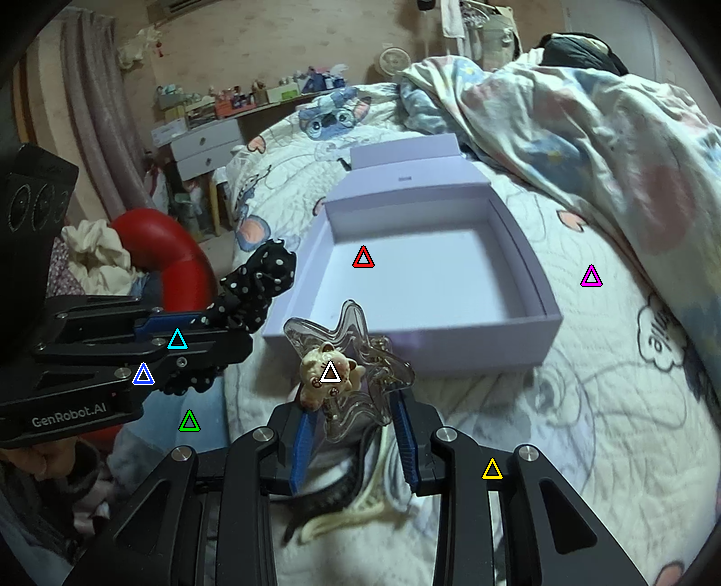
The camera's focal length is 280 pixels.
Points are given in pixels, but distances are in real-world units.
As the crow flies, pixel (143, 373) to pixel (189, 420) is 23.3 cm.
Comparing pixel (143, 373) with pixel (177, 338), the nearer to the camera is pixel (143, 373).
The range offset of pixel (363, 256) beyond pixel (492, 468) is 27.3 cm.
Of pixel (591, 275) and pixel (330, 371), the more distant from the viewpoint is pixel (591, 275).
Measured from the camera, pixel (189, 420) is 25.7 cm away.
